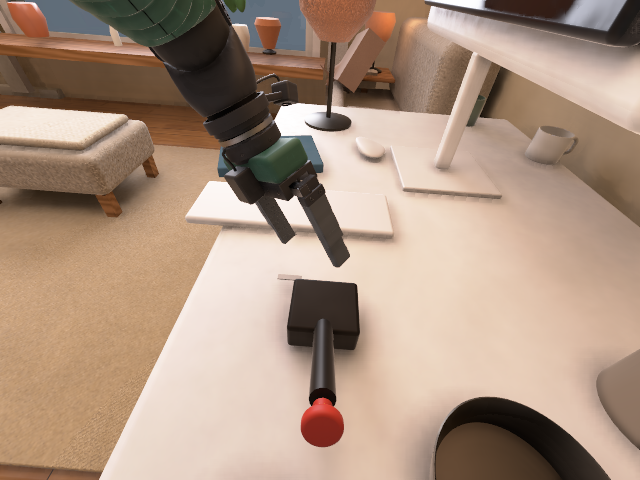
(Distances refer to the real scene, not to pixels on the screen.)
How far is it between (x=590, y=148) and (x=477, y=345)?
3.043 ft

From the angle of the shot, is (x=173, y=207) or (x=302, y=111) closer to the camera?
(x=302, y=111)

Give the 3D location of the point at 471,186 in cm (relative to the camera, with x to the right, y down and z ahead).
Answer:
(40.4, -14.3, 74.7)

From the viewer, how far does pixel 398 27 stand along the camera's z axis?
2.69 m

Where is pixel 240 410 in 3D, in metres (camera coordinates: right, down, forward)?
(-0.097, 0.209, 0.343)

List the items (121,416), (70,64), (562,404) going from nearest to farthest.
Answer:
(562,404), (121,416), (70,64)

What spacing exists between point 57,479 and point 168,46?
4.167ft

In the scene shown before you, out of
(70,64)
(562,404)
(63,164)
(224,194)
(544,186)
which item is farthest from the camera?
(70,64)

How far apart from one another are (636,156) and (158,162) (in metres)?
2.65

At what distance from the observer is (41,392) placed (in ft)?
3.28

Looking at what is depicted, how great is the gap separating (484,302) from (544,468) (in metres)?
0.23

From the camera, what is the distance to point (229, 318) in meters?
0.43

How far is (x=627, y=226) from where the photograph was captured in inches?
26.68

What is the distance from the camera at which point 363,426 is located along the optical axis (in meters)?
0.34

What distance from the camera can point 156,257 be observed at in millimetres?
1501

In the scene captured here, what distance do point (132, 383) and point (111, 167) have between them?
120.0 centimetres

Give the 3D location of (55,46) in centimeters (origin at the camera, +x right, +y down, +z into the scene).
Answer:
(-224.7, -164.4, 238.0)

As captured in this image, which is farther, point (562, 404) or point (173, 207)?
point (173, 207)

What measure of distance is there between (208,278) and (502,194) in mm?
760

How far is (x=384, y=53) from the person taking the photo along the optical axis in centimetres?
283.5

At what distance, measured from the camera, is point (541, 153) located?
0.89 meters

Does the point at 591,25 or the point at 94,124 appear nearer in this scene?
the point at 591,25

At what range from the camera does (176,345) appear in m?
0.40
